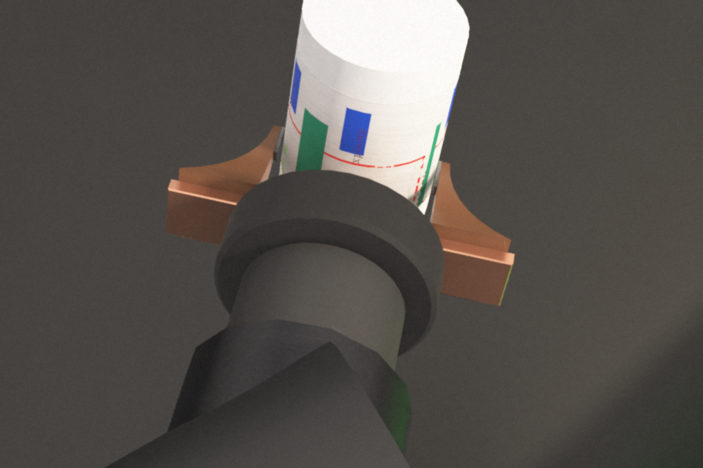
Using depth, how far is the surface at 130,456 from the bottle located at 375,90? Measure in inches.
approx 6.5 in
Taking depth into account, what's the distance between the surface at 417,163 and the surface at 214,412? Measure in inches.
Around 6.3 in.
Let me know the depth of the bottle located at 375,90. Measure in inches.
Looks like 20.6 in.
